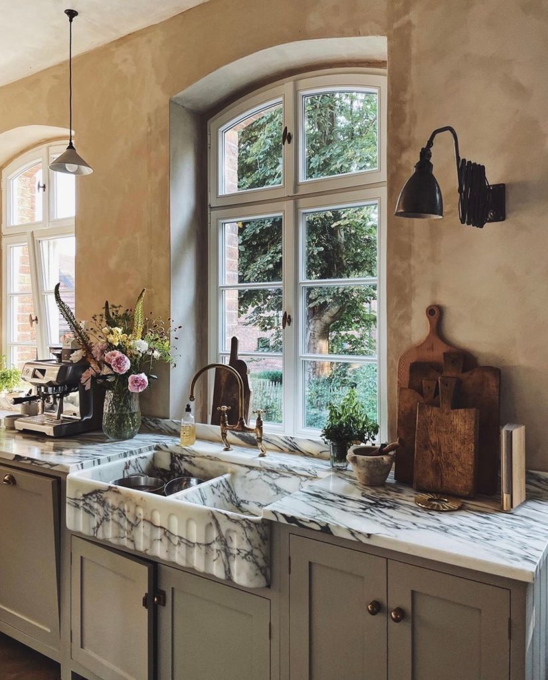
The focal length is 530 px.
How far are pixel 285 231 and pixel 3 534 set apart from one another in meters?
1.85

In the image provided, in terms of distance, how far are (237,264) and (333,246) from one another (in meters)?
0.56

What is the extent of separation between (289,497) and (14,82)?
10.4 feet

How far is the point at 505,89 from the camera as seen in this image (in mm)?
1738

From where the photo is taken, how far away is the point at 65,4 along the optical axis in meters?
2.50

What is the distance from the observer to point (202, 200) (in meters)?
2.78

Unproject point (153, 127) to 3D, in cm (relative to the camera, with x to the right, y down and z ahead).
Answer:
(-61, -107, 267)

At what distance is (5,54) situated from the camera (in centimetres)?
300

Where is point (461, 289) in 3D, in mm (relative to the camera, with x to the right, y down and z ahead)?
(649, -173, 1825)

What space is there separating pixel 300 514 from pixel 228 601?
40 centimetres

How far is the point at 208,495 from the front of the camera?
1981 millimetres

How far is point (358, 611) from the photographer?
1.41 meters

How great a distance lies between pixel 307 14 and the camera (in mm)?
2172

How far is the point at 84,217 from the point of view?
296cm

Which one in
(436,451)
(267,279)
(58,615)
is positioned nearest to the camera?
(436,451)

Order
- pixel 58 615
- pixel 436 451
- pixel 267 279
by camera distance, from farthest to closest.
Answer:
pixel 267 279 → pixel 58 615 → pixel 436 451

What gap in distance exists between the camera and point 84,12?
2.57 metres

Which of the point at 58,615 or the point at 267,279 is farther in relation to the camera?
the point at 267,279

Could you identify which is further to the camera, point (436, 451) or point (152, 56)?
point (152, 56)

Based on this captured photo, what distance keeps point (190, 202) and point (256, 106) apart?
57cm

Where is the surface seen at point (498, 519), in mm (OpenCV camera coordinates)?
(629, 503, 1480)

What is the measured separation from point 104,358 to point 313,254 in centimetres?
107

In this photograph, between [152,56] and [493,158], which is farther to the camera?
[152,56]
